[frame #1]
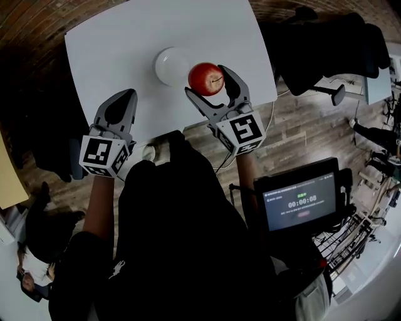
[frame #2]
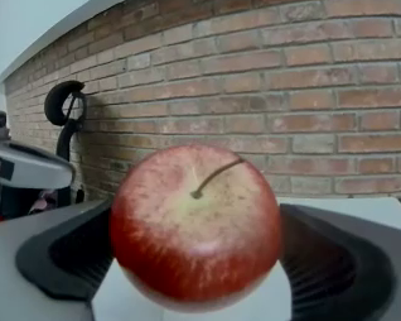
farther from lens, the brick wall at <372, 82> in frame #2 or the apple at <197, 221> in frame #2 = The brick wall
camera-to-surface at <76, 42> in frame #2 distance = 29in
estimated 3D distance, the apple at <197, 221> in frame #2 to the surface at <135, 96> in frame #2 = 28in
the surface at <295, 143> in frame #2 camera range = 20in
